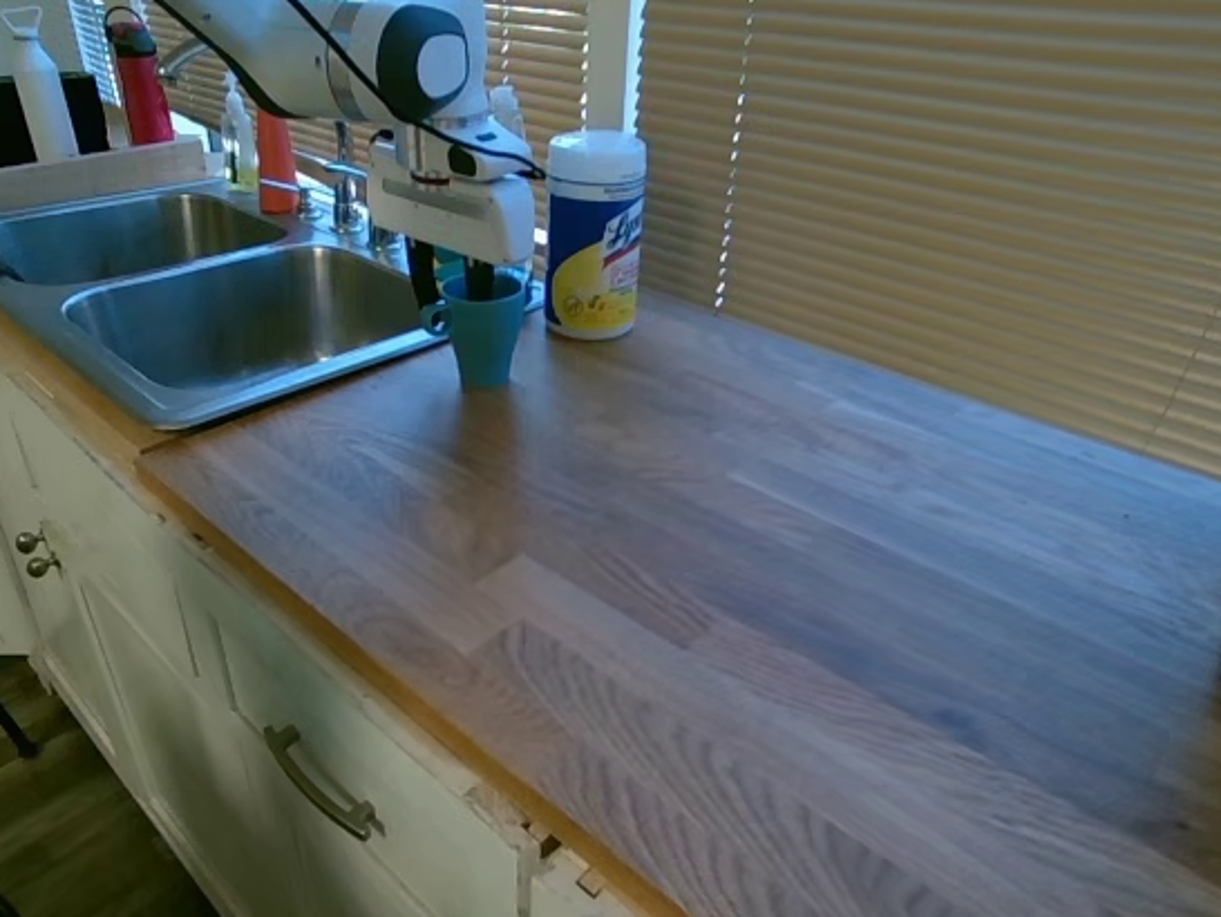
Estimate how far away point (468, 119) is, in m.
0.757
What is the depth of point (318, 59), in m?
0.663
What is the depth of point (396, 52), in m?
0.642
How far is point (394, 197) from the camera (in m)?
0.856
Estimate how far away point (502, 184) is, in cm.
75.7
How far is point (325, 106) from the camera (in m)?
0.692
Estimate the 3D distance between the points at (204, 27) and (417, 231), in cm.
27.1
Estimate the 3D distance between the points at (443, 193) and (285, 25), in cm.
19.6
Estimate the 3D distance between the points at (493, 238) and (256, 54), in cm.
23.8
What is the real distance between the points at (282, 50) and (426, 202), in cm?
19.3
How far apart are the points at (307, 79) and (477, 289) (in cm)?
24.1
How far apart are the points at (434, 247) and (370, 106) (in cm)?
22.3
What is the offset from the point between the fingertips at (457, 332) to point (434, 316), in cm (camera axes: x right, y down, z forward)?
-2.5, -1.9, 1.5
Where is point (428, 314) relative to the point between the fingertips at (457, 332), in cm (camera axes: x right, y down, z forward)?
-3.1, -2.0, 0.7
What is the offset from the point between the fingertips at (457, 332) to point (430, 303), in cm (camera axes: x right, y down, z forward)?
-2.8, -3.1, 0.3
